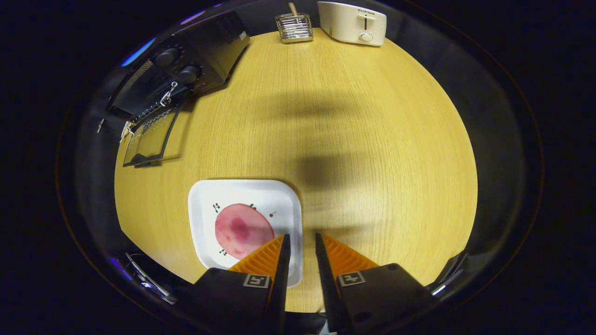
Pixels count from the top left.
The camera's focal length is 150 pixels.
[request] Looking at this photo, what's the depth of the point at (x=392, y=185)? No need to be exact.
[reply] 16 cm.
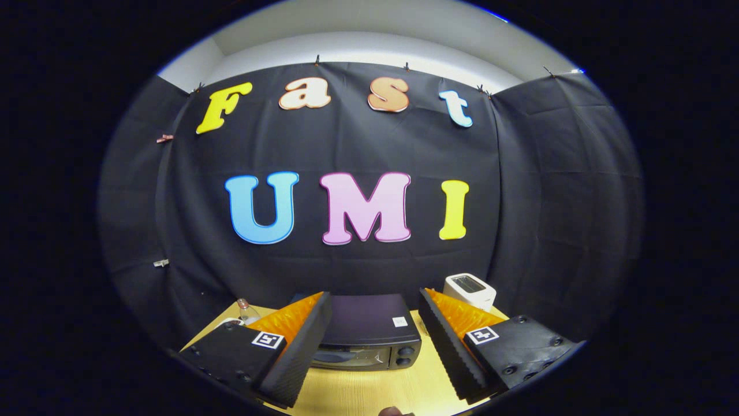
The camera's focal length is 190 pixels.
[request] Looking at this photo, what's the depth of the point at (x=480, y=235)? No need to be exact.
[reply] 89 cm.
